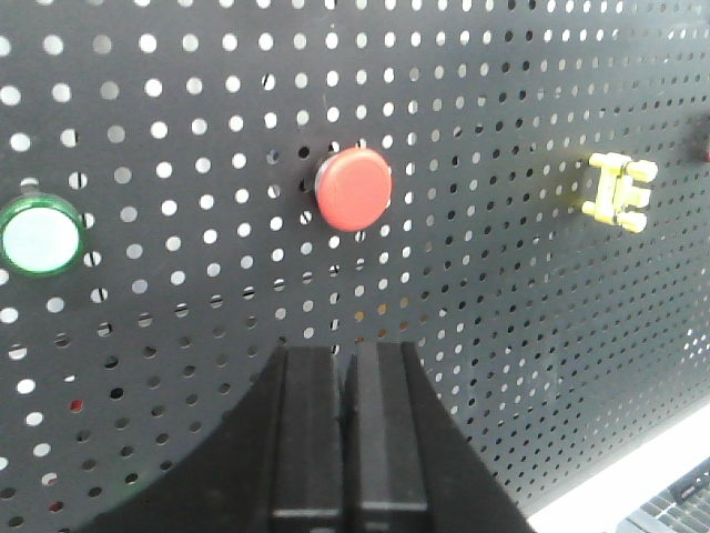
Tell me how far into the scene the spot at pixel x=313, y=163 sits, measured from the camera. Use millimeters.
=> 261
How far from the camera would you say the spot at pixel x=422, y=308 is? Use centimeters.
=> 33
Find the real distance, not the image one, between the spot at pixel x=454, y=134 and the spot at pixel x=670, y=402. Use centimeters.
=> 45
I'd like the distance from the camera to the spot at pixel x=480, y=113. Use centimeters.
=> 31
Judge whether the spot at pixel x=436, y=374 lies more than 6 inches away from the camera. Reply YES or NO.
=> YES.
